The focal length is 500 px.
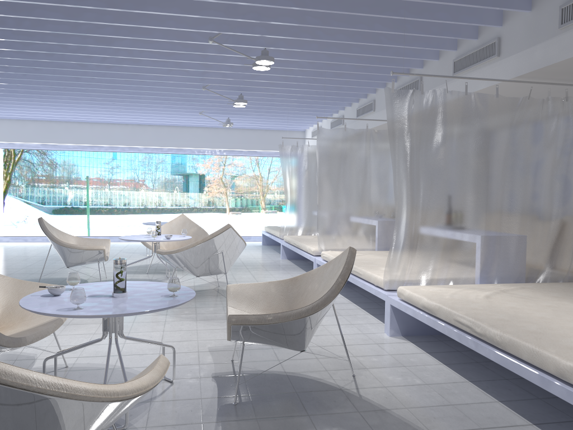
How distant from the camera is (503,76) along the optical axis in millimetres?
4047

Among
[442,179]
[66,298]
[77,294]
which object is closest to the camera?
[77,294]

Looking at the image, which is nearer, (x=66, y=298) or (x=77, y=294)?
(x=77, y=294)

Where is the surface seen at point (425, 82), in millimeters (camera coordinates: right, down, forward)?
(1508, -1441, 5380)

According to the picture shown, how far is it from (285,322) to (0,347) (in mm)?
1365

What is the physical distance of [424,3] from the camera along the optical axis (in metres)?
3.92

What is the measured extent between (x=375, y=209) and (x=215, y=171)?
6995mm

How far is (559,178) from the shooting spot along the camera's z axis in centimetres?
400

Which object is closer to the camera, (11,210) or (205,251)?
(205,251)

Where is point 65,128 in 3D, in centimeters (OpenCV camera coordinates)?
(-446, -174, 1000)

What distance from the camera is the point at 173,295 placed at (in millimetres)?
2483

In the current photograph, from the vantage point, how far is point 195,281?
593cm

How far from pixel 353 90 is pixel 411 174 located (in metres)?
3.33

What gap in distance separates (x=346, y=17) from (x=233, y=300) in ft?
8.43

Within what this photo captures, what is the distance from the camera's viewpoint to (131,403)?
1459mm

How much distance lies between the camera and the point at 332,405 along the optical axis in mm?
2492

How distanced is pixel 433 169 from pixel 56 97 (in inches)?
245

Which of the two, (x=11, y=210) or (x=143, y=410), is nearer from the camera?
(x=143, y=410)

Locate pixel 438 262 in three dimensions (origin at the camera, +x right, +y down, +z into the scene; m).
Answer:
(1.16, 0.37, 3.80)

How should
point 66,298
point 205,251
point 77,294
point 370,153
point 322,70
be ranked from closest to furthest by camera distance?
point 77,294
point 66,298
point 205,251
point 322,70
point 370,153

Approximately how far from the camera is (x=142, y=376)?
1539mm

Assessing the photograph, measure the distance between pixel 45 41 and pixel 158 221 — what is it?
7.14 ft

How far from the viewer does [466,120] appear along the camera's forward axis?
151 inches
